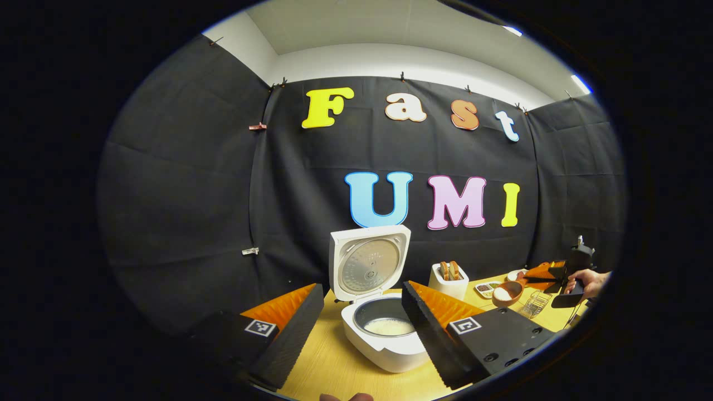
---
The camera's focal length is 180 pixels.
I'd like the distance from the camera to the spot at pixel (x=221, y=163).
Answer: Its depth is about 23.8 inches.
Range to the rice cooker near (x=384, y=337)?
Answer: Around 11.3 inches.
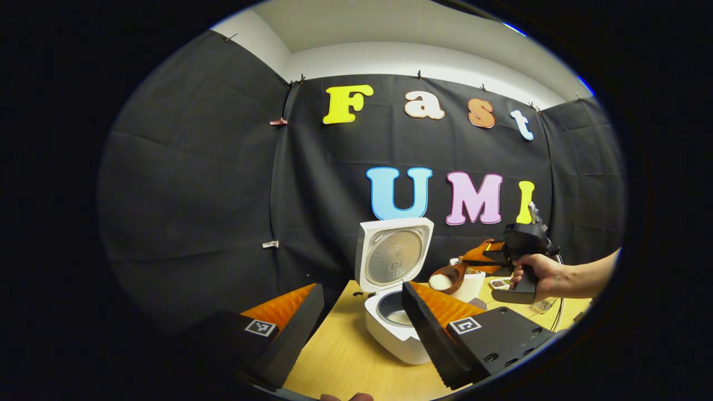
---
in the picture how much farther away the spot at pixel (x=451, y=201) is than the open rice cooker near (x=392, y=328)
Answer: Depth difference is 19.9 inches.
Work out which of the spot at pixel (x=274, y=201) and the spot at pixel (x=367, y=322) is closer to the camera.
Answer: The spot at pixel (x=367, y=322) is nearer the lens.
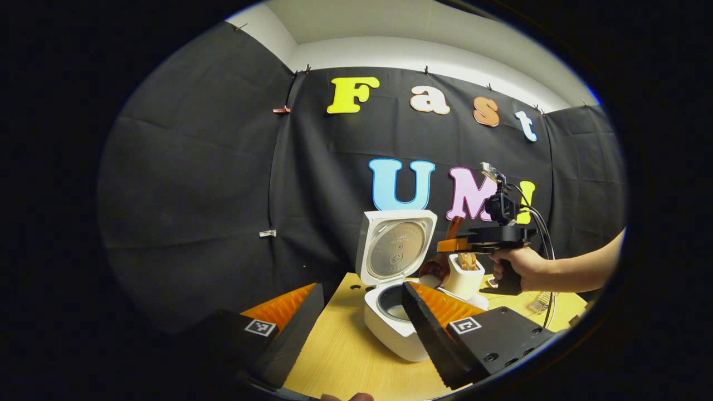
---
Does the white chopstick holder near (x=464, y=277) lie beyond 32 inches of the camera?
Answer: No.
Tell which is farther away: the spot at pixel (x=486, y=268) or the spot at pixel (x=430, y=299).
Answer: I think the spot at pixel (x=486, y=268).
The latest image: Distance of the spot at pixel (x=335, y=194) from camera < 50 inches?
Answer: Yes.
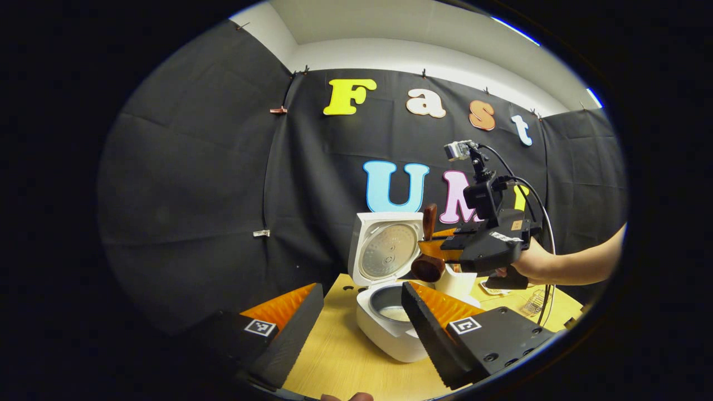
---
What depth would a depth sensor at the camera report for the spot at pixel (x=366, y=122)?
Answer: Roughly 32.9 inches.
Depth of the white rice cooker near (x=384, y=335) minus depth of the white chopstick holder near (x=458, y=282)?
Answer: Looks like -9.0 inches.
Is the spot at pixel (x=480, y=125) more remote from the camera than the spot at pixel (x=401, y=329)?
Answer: Yes.
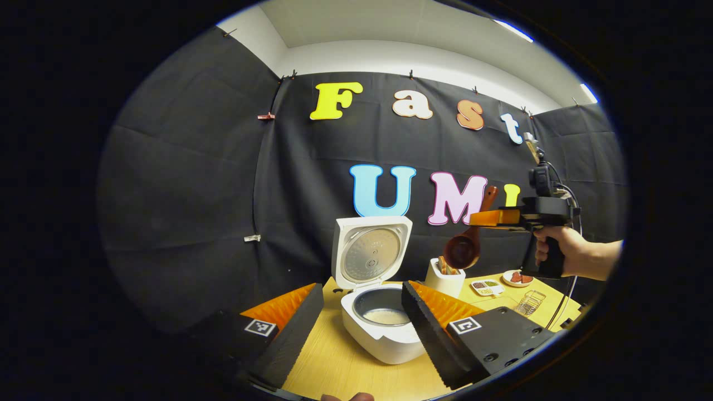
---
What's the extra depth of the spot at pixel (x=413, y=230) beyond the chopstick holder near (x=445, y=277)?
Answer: It's 12.1 inches deeper.
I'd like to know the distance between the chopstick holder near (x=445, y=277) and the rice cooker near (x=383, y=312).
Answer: Looks like 10.3 inches.
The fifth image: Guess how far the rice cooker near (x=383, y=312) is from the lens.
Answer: Close to 18.5 inches.
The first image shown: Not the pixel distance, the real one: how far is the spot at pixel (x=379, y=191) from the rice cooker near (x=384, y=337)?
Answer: roughly 26.7 inches
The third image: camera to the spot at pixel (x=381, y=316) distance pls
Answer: It's about 13.1 inches away.
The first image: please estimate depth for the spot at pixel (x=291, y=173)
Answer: About 33.2 inches from the camera.
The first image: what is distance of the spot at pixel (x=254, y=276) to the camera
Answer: Somewhere near 30.1 inches.
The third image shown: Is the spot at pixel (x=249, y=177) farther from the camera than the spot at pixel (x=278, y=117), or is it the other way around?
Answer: The spot at pixel (x=278, y=117) is the more distant one.
